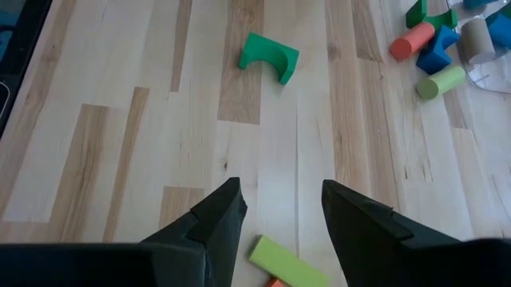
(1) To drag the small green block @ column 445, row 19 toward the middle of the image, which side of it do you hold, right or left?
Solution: Left.
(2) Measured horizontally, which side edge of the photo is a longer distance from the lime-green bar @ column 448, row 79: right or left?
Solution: Left.
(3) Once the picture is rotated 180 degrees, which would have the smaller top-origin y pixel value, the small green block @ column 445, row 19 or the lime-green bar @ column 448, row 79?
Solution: The lime-green bar.
